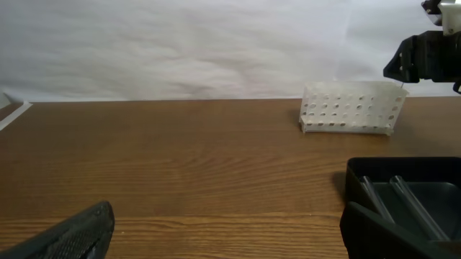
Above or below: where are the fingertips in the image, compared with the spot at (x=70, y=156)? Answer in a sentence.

The fingertips appear below the spot at (x=70, y=156) in the image.

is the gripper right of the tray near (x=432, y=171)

nope

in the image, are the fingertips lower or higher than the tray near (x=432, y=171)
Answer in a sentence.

In the image, the fingertips appear lower than the tray near (x=432, y=171).

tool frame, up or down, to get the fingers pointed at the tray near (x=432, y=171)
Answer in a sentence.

In the tool frame, the vertical direction toward the tray near (x=432, y=171) is down.

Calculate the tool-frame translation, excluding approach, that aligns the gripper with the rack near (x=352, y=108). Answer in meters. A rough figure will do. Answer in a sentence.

In the gripper's frame, pointing the fingers straight at the rack near (x=352, y=108) calls for a shift of 0.24 m right and 0.09 m down.

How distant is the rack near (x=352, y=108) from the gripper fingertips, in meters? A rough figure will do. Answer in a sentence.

The distance from the fingertips to the rack near (x=352, y=108) is 0.44 m.

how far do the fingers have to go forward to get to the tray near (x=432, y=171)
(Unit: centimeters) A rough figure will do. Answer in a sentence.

The approach depth from the fingertips to the tray near (x=432, y=171) is about 21 cm.

